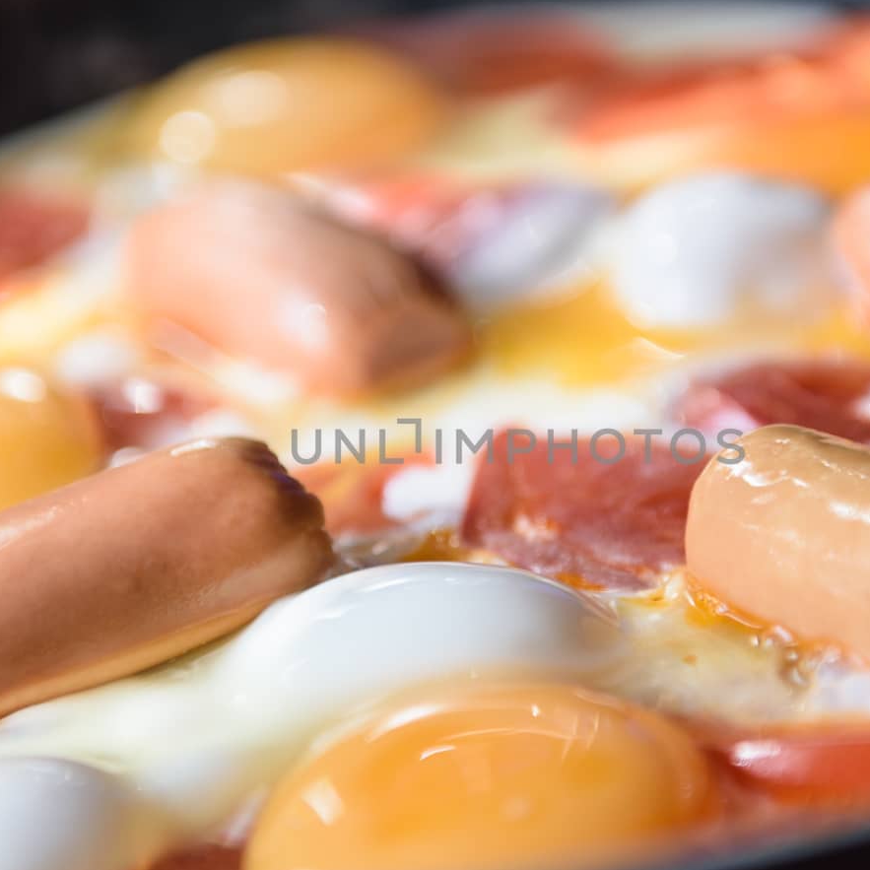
depth check: pixel column 857, row 233 vs the sausage at column 69, row 590, which is farther Answer: Pixel column 857, row 233
depth check: the egg yolk at column 477, row 798 vs pixel column 174, row 411, which is farther Answer: Pixel column 174, row 411
depth check: pixel column 572, row 370 vs pixel column 11, row 111, which is farther Answer: Pixel column 11, row 111
